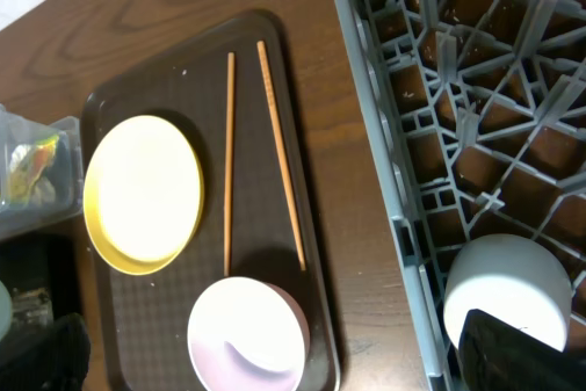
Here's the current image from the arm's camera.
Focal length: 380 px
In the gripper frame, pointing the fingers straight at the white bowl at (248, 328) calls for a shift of 0.020 m to the left and 0.200 m down.
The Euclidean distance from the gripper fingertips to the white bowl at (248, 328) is 0.301 m.
